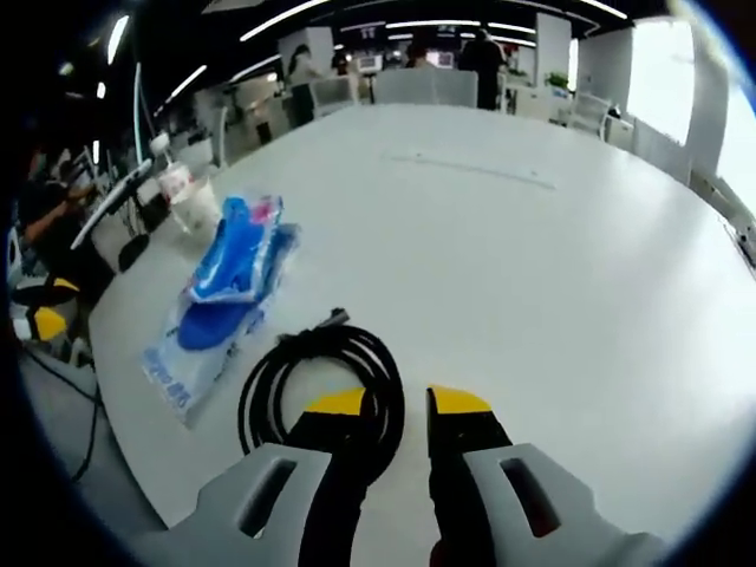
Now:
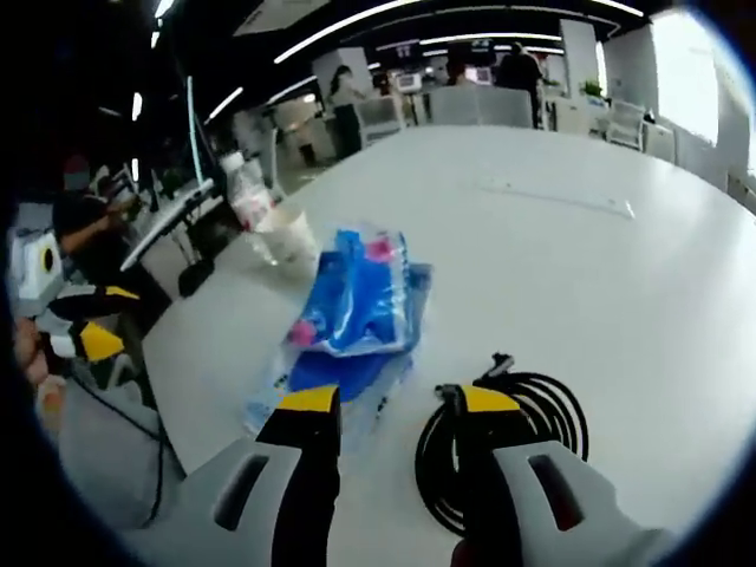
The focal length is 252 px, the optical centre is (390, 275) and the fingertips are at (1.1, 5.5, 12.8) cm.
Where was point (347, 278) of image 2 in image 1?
[224, 237]
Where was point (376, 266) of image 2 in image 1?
[255, 228]
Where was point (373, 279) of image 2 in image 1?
[249, 239]
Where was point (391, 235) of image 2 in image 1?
[272, 200]
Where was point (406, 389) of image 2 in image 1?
[256, 338]
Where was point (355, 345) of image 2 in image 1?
[215, 294]
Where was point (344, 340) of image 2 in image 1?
[209, 290]
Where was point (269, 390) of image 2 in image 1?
[163, 339]
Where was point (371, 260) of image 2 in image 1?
[253, 223]
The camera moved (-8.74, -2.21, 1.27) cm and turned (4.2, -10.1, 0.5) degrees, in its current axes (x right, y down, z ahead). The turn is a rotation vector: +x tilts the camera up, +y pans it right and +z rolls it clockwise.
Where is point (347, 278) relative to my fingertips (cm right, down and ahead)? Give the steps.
Same point in image 1: (224, 237)
Lens distortion: too large to triangulate
Depth by eye ≈ 21.6 cm
Right of the camera = (x - centre x) × depth / focal length = (347 - 390) × 21.6 / 252 = -3.7 cm
Down from the camera = (y - centre y) × depth / focal length = (278 - 275) × 21.6 / 252 = 0.3 cm
From the fingertips = (right, down, depth) - fingertips = (-3.7, 0.3, 21.6) - (1.1, 5.5, 12.8) = (-4.8, -5.2, 8.8) cm
Between the fingers? no
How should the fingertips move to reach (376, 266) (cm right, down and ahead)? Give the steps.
Same point in image 1: (255, 228)
Lens distortion: too large to triangulate
Depth by eye ≈ 24.2 cm
Right of the camera = (x - centre x) × depth / focal length = (376 - 390) × 24.2 / 252 = -1.3 cm
Down from the camera = (y - centre y) × depth / focal length = (266 - 275) × 24.2 / 252 = -0.9 cm
From the fingertips = (right, down, depth) - fingertips = (-1.3, -0.9, 24.2) - (1.1, 5.5, 12.8) = (-2.4, -6.4, 11.4) cm
Between the fingers? no
